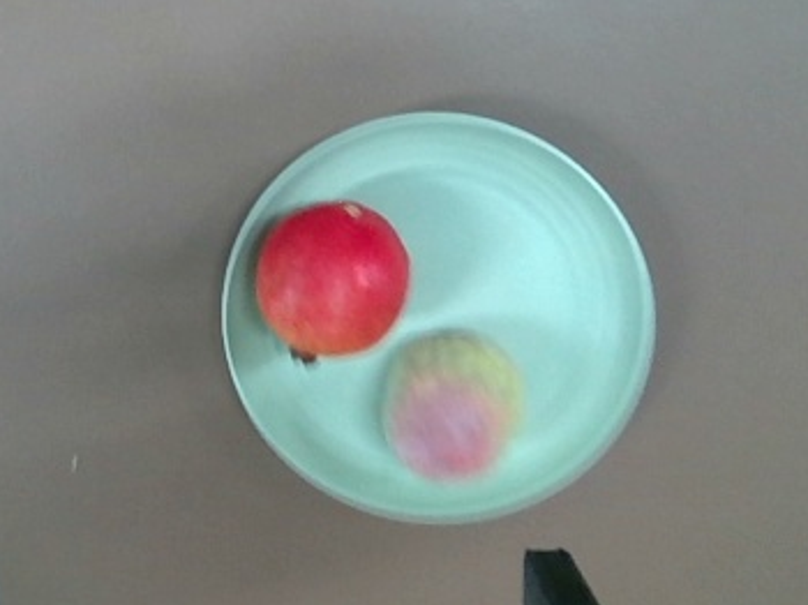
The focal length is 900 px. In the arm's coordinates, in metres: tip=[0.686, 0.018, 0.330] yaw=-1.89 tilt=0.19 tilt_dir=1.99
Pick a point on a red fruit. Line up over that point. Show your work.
Red fruit: at (331, 262)
Spot straight below the gripper: (370, 227)
Gap right in the image ≈ -0.018 m
Gap up in the image ≈ -0.014 m
Image right, in the arm's axes = (cos(yaw), sin(yaw)) = (cos(-1.89), sin(-1.89)) = (-0.314, -0.949)
Image up, in the arm's axes = (-sin(yaw), cos(yaw)) = (0.949, -0.314)
Move = gap right × image right + gap up × image up = -0.018 × (-0.314, -0.949) + (-0.014) × (0.949, -0.314) = (-0.008, 0.021) m
Goal = tip + move = (0.686, 0.018) + (-0.008, 0.021) = (0.678, 0.039) m
Length of the move = √((-0.008)² + 0.021²) = 0.022 m
Lined up before the move (within 0.02 m)? 0.022 ≥ 0.02, so no
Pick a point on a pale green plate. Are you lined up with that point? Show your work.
Pale green plate: at (527, 259)
Spot straight below the gripper: (370, 227)
Gap right in the image ≈ 0.080 m
Gap up in the image ≈ -0.028 m
Image right, in the arm's axes = (cos(yaw), sin(yaw)) = (cos(-1.89), sin(-1.89)) = (-0.314, -0.949)
Image up, in the arm's axes = (-sin(yaw), cos(yaw)) = (0.949, -0.314)
Move = gap right × image right + gap up × image up = 0.080 × (-0.314, -0.949) + (-0.028) × (0.949, -0.314) = (-0.052, -0.067) m
Goal = tip + move = (0.686, 0.018) + (-0.052, -0.067) = (0.634, -0.049) m
Length of the move = √((-0.052)² + (-0.067)²) = 0.085 m
Lined up (within 0.02 m)? 0.085 ≥ 0.02, so no
